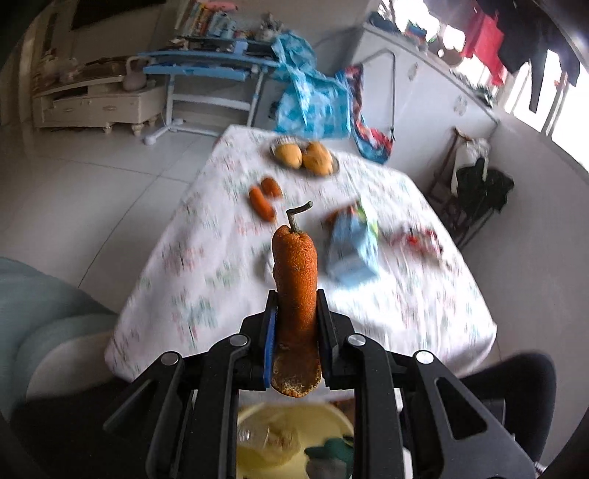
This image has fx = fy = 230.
The real width of the blue carton near column 353, row 247 is roughly 5.8 cm.
The actual distance between the blue carton near column 353, row 247 and the red wrapper near column 420, row 238 is close to 14.3 cm.
The blue carton near column 353, row 247 is at a depth of 23.1 cm.
The distance from the camera to the red wrapper near column 420, row 238 comes out to 30.0 cm.
The camera sees the floral tablecloth near column 221, row 265 at a depth of 22.1 cm.
